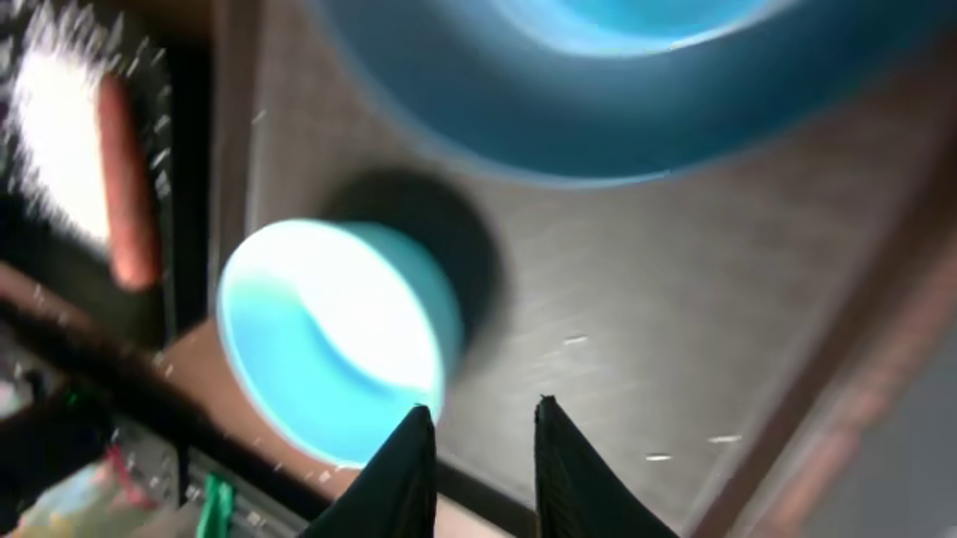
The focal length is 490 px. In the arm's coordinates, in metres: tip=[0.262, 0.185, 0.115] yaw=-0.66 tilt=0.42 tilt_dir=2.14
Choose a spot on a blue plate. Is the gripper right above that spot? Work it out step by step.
Blue plate: pixel (583, 91)
Going straight down, the gripper lands at: (591, 271)
Gap right in the image ≈ -0.006 m
Gap up in the image ≈ 0.071 m
Image right, in the arm's axes = (cos(yaw), sin(yaw)) = (cos(-0.66), sin(-0.66)) = (0.790, -0.613)
Image up, in the arm's axes = (-sin(yaw), cos(yaw)) = (0.613, 0.790)
Move = gap right × image right + gap up × image up = -0.006 × (0.790, -0.613) + 0.071 × (0.613, 0.790) = (0.039, 0.060) m
Goal = tip + move = (0.262, 0.185) + (0.039, 0.060) = (0.301, 0.245) m
Length of the move = √(0.039² + 0.060²) = 0.072 m
Lined up (within 0.02 m)? 0.072 ≥ 0.02, so no
